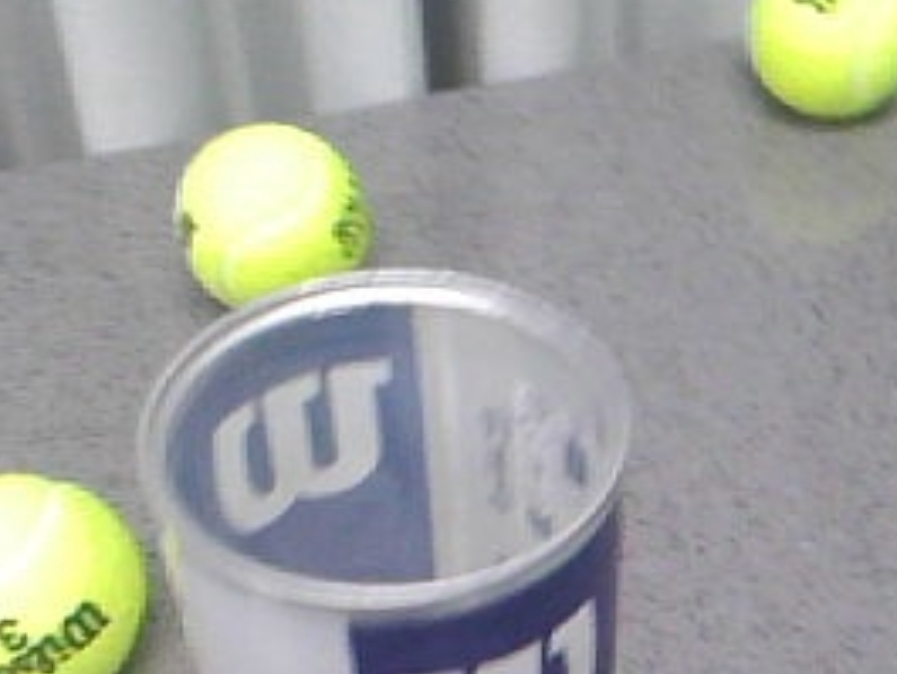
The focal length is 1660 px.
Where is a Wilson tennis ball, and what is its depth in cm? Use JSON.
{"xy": [269, 201], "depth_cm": 55.9}
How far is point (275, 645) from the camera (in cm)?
23.6
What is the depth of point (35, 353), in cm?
59.3
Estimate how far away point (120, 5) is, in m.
0.65
